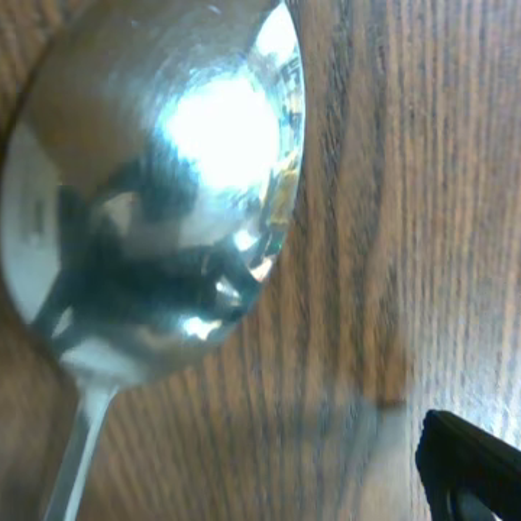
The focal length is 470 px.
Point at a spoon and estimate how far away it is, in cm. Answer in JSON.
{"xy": [151, 174], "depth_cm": 7.2}
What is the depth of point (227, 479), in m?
0.109
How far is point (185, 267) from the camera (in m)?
0.078
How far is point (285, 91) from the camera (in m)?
0.070
